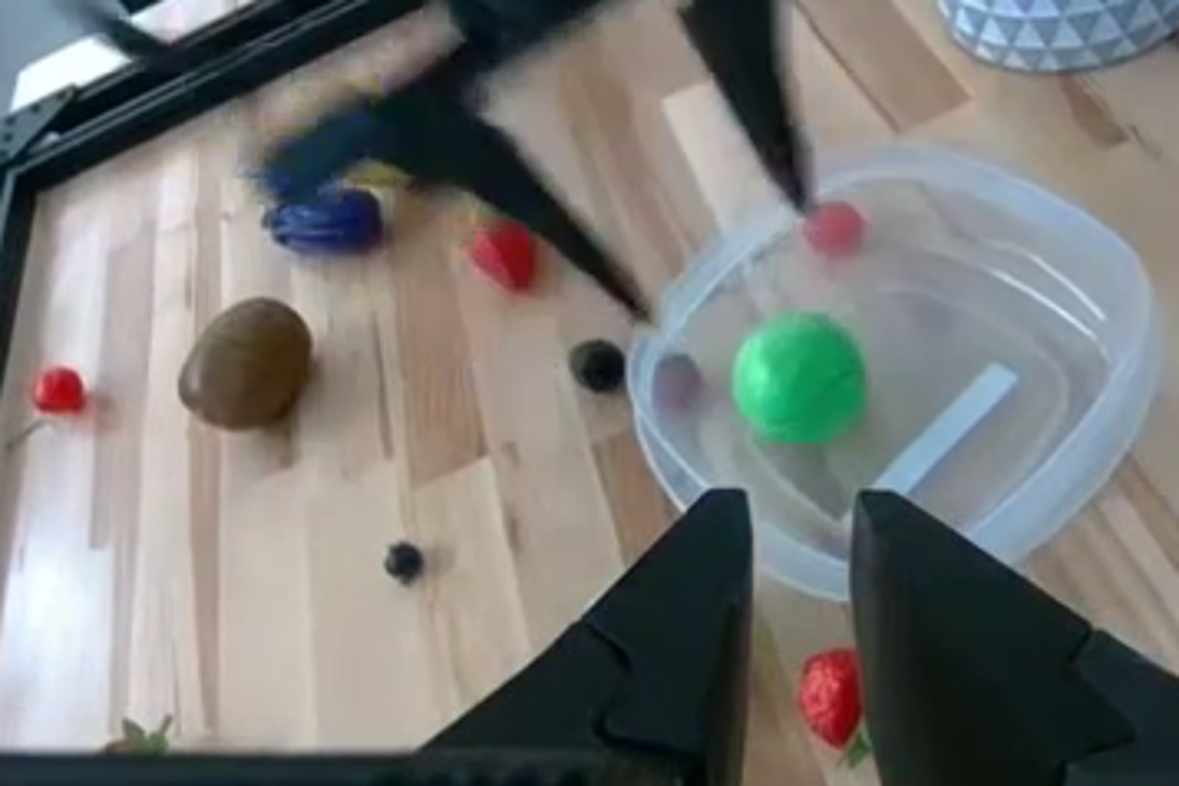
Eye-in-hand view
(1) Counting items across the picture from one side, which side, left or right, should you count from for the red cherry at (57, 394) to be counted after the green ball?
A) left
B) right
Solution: B) right
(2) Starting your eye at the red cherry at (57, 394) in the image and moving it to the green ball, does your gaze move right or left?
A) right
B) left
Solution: A) right
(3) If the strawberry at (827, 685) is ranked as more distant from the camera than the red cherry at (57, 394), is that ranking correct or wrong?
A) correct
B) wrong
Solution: B) wrong
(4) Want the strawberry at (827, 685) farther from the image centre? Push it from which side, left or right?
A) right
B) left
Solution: B) left
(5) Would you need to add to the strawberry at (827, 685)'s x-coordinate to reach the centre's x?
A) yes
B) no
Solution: B) no
